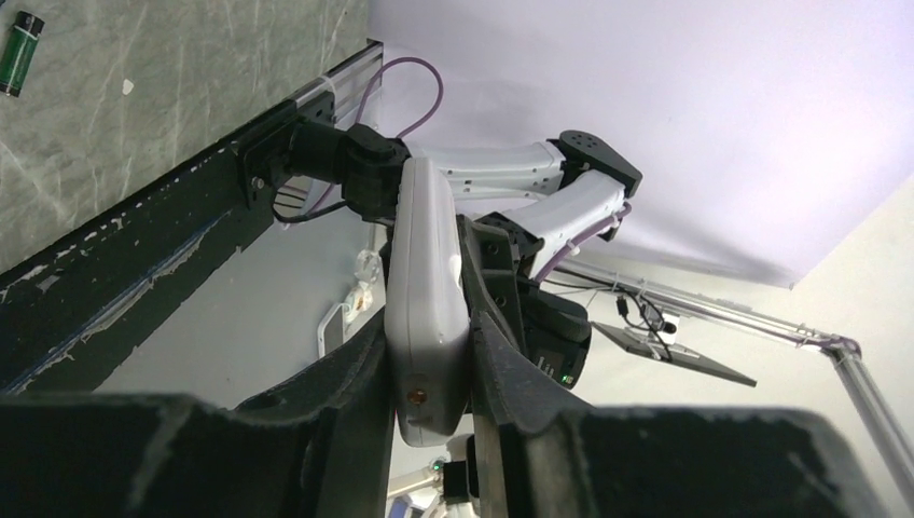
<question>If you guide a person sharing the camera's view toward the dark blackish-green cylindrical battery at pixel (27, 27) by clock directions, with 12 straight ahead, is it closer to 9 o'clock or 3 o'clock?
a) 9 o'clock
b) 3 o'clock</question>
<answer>a) 9 o'clock</answer>
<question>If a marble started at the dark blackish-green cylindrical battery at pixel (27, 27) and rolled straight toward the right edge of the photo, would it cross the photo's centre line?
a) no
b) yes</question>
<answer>b) yes</answer>
